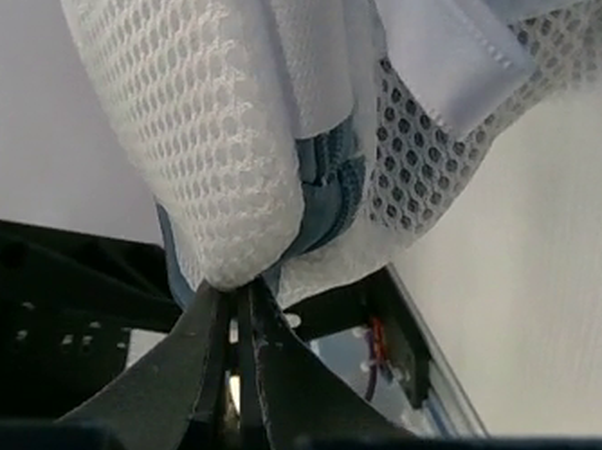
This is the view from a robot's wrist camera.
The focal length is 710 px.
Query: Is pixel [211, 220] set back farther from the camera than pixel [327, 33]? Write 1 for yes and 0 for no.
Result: 1
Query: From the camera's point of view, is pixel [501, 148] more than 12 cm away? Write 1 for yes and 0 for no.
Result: 1
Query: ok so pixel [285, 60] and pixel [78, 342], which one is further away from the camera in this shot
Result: Pixel [78, 342]
